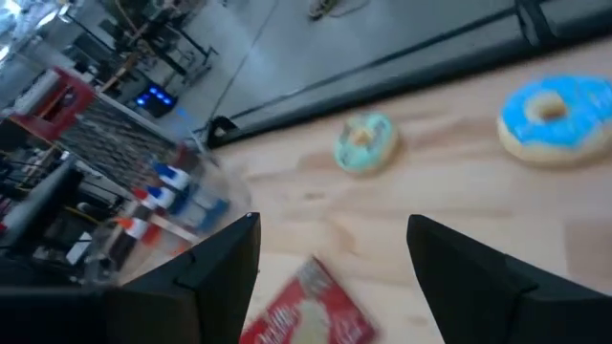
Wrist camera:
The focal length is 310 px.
How far from the spot at pixel (204, 279) is the spot at pixel (469, 177)?
[A] 158 mm [B] 295 mm [C] 85 mm
[B] 295 mm

Say how far the spot at pixel (458, 156) is from the spot at pixel (377, 209).
[A] 68 mm [B] 100 mm
[B] 100 mm

how about the spot at pixel (215, 328), is it farther than 42 mm from the camera
[A] No [B] Yes
[B] Yes

depth of the spot at pixel (188, 84) relative to the spot at pixel (469, 177), how much more
[A] 4293 mm [B] 7022 mm
[A] 4293 mm

Estimate the distance that separates the spot at pixel (313, 18) and the spot at pixel (188, 84).
[A] 2140 mm [B] 4013 mm
[A] 2140 mm

Who is nearer to the camera, the spot at pixel (377, 209) or the spot at pixel (204, 279)?
[A] the spot at pixel (204, 279) [B] the spot at pixel (377, 209)
[A] the spot at pixel (204, 279)

